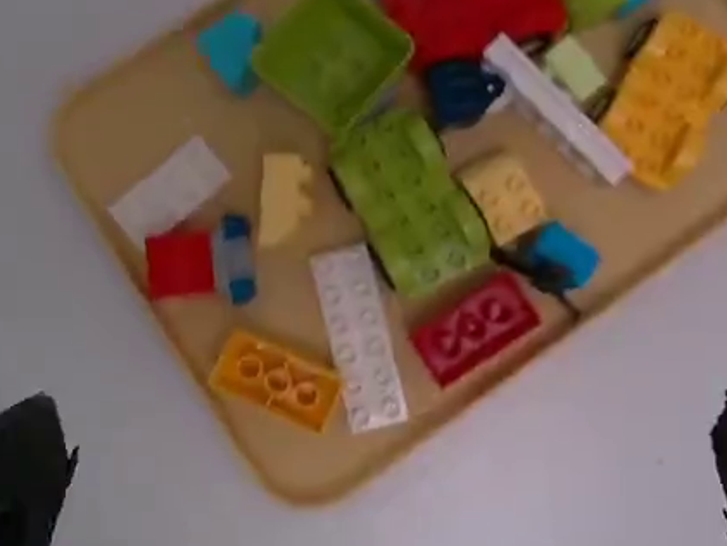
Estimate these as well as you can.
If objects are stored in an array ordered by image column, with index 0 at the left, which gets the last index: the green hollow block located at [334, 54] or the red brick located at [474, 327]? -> The red brick
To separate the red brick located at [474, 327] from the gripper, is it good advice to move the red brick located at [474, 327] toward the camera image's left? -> No
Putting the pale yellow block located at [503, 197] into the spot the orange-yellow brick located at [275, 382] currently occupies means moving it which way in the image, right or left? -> Left
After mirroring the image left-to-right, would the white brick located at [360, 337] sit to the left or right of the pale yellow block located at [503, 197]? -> Right
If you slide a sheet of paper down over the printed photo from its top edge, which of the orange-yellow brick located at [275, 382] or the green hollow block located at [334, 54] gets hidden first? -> The green hollow block
